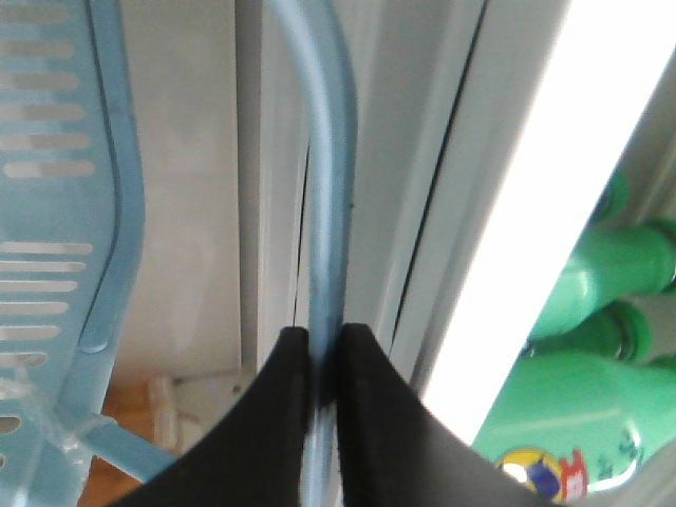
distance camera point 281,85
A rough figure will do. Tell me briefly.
The camera is 246 millimetres from point 281,85.
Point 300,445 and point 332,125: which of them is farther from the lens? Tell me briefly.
Point 332,125, it's more distant.
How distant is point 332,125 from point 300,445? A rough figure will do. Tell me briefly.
I get 57 millimetres.
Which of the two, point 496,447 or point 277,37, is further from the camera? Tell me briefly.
Point 277,37 is further away.
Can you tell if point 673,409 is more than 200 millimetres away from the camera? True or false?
True
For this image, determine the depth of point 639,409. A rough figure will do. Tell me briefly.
It's about 229 millimetres away.
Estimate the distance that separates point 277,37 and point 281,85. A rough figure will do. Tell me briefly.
I'd say 21 millimetres.
